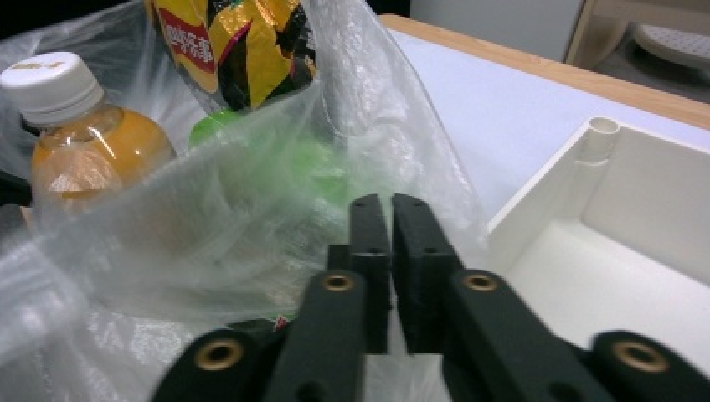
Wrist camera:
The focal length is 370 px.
the white cap at (52, 89) z distance from camera (inches) = 5.7
the point at (647, 175) z distance from camera (inches) = 8.8
the point at (591, 320) z distance from camera (inches) = 8.6
the point at (478, 69) z distance from camera (inches) = 17.4
the point at (588, 245) z distance from camera (inches) = 10.1
